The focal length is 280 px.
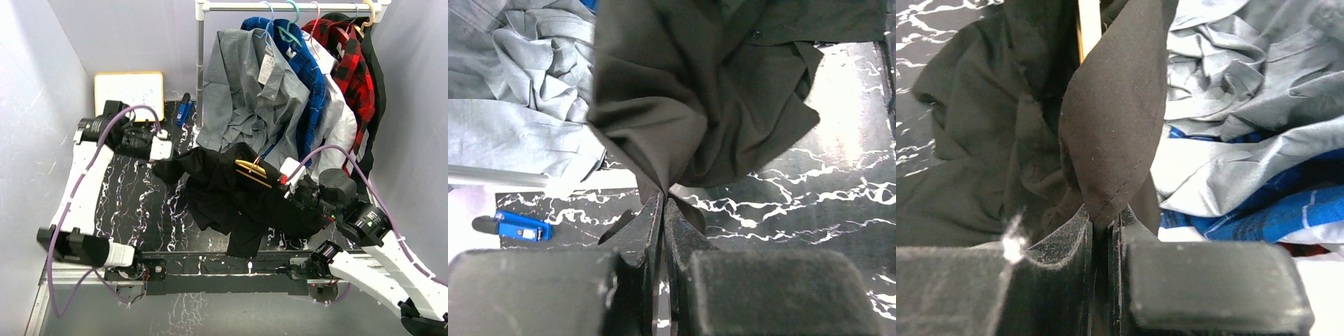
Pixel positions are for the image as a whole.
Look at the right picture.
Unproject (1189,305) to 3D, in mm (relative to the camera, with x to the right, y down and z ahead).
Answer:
(8, 17, 34)

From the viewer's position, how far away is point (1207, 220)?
14.88 inches

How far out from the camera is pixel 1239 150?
1.213ft

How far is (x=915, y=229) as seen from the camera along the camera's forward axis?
1.029ft

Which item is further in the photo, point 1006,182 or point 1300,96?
point 1006,182

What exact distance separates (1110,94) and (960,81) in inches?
13.01

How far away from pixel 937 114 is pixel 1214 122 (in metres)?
0.396

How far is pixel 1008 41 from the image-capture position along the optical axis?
38.0 centimetres

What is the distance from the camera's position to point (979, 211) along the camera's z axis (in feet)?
1.108

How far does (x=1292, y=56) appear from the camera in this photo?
35.9cm

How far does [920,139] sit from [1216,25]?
0.476 metres

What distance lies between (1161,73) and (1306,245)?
0.319 metres

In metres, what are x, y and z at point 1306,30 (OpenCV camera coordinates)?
(0.236, -0.179, 0.346)

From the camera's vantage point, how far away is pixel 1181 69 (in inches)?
18.25

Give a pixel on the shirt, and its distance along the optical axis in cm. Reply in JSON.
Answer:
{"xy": [1113, 119], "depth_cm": 10.6}

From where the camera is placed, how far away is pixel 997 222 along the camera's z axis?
341mm

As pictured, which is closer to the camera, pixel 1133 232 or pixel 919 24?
pixel 1133 232

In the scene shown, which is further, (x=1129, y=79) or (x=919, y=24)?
(x=919, y=24)

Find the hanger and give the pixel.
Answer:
(1089, 28)
